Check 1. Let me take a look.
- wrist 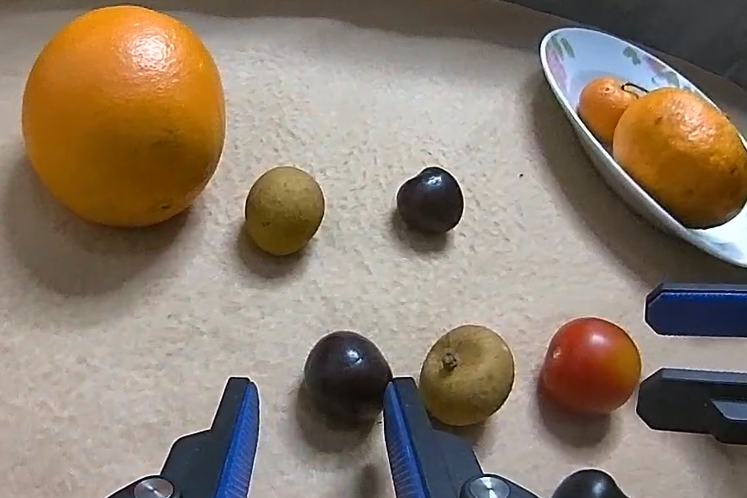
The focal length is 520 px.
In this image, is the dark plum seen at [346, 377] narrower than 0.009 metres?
no

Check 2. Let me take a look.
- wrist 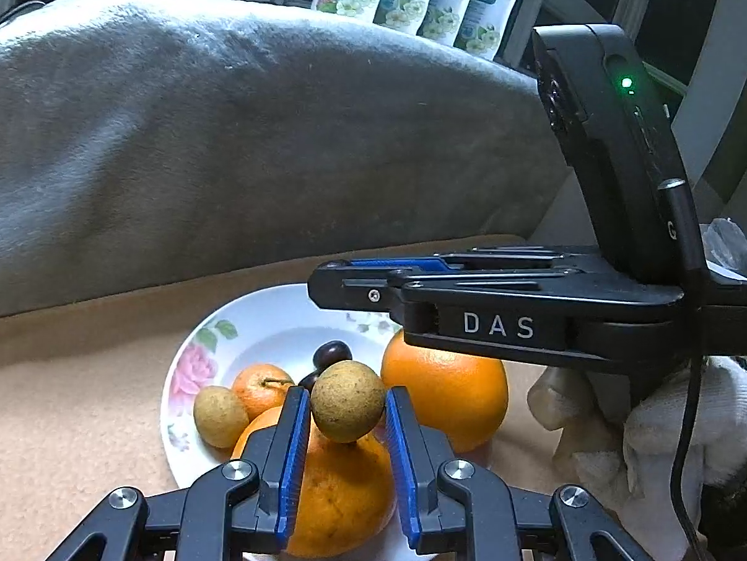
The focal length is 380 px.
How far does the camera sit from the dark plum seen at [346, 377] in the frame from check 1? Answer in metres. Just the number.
0.125

